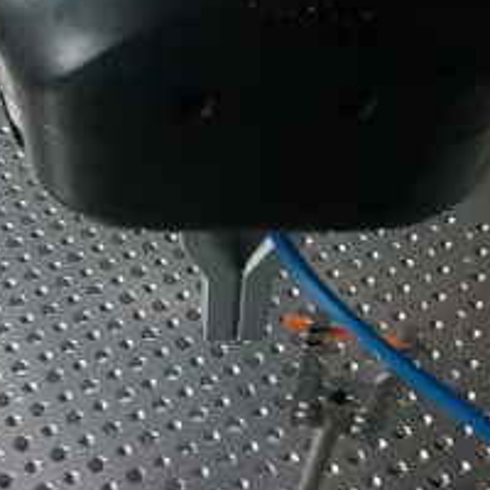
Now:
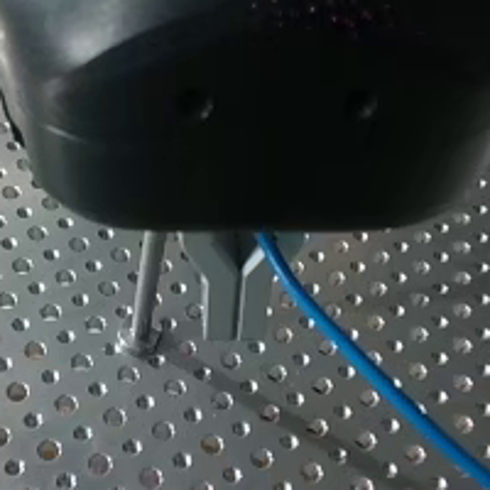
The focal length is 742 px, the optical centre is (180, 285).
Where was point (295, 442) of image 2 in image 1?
out of view
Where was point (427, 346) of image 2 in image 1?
out of view
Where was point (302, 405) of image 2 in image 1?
out of view
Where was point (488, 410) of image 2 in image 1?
out of view
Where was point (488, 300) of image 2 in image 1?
out of view
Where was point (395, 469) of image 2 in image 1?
out of view
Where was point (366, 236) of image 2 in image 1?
out of view
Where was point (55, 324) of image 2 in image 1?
out of view
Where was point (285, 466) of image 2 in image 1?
out of view
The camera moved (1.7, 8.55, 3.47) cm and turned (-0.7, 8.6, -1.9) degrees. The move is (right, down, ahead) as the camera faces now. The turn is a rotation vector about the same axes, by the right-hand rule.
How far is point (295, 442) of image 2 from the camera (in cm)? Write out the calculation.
Same point in image 1: out of view, so can't triangulate
Depth ≈ 30.1 cm
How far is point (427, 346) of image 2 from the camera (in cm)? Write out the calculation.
Same point in image 1: out of view, so can't triangulate
Depth ≈ 33.5 cm
